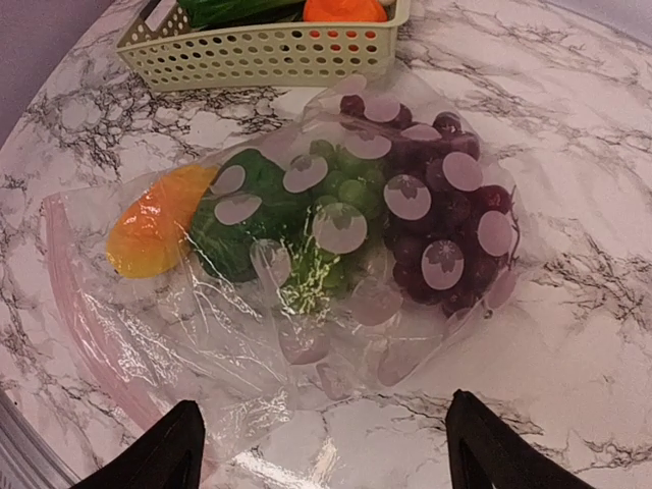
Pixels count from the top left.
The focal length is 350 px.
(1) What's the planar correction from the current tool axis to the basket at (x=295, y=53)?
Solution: It's 2.1 centimeters to the left and 11.1 centimeters up.
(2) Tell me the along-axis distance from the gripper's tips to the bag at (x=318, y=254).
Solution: About 9.0 centimeters, forward only.
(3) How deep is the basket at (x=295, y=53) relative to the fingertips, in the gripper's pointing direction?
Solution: About 25.5 centimeters.
